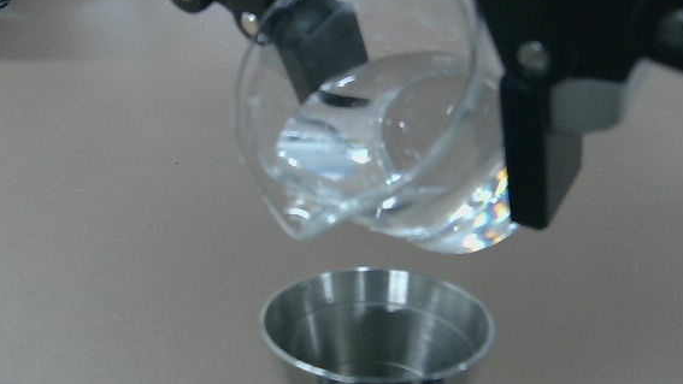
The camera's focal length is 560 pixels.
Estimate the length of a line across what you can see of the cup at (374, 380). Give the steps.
Physical size: about 3.4 cm
Endpoints: (284, 380), (469, 380)
Size in pixels = 469 - 284 = 185 px
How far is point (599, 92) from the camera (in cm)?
8.8
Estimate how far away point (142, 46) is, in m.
0.63
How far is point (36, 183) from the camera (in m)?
0.45
